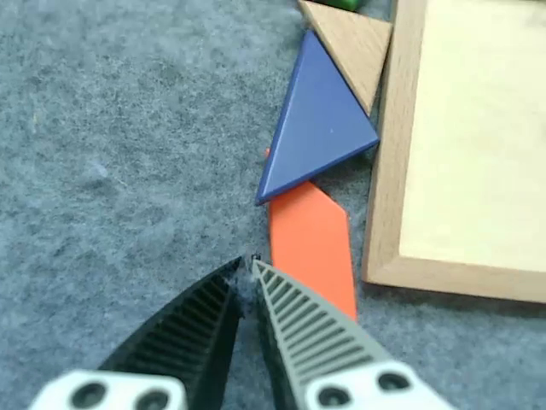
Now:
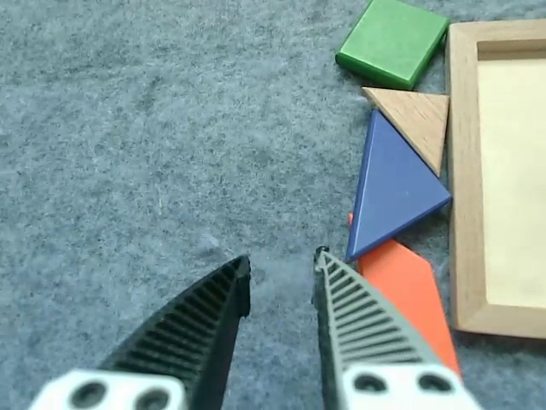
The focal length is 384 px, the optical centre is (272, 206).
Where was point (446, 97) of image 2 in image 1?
[389, 26]
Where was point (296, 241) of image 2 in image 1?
[203, 177]
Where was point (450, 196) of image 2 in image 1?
[378, 139]
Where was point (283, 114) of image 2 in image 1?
[201, 21]
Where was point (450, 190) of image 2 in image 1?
[378, 132]
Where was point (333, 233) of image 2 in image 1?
[247, 171]
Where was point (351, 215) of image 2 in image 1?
[267, 152]
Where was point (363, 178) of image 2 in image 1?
[285, 110]
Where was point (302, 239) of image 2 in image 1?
[210, 175]
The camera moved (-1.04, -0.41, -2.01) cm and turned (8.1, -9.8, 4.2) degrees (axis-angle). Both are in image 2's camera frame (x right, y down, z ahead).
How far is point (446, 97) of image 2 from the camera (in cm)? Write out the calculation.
In image 1: (389, 26)
Lens distortion: small
With the camera's turn undone = (389, 26) rotated by (-8.1, 9.8, -4.2) degrees = (444, 69)
Disparity in y = 69 − 97 = -28 px
Pixels from centre = 69 − 206 = -137 px
Depth = (focal length × move down − pixels from centre × move ahead) ÷ disparity = (384 × (-0.41) − (-137) × (-2.01)) ÷ (-28) = (-157.44 − 275.37) ÷ (-28) = -432.81 ÷ (-28) = 15.5 cm
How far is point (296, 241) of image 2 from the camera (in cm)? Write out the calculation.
In image 1: (203, 177)
Lens distortion: small
With the camera's turn undone = (203, 177) rotated by (-8.1, 9.8, -4.2) degrees = (270, 234)
Disparity in x = 270 − 296 = -26 px
Pixels from centre = 270 − 272 = -2 px
Depth = (focal length × move right − pixels from centre × move ahead) ÷ disparity = (384 × (-1.04) − (-2) × (-2.01)) ÷ (-26) = (-399.36 − 4.02) ÷ (-26) = -403.38 ÷ (-26) = 15.5 cm
